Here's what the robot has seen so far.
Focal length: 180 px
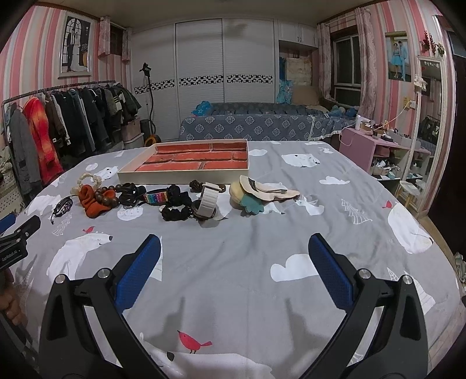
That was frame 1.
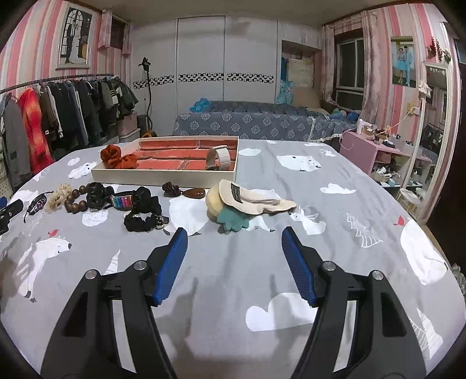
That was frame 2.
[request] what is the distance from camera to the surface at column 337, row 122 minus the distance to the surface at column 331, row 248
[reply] It's 1.342 m farther away.
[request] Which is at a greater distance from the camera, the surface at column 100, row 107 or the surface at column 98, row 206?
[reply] The surface at column 100, row 107 is more distant.
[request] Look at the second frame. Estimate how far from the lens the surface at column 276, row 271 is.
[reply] I'd estimate 0.166 m.
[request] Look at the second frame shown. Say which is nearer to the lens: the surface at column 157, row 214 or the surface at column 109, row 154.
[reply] Closer: the surface at column 157, row 214
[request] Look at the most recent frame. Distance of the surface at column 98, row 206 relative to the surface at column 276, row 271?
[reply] Just about 0.287 m.
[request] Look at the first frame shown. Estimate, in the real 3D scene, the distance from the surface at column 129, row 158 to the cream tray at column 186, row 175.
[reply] It comes to 0.340 m.
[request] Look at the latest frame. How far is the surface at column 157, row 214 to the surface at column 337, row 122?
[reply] Somewhere around 1.871 m.
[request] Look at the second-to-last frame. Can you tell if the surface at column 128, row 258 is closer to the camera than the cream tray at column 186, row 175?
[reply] Yes.
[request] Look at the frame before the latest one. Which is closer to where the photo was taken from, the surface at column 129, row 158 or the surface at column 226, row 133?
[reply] It's the surface at column 129, row 158.
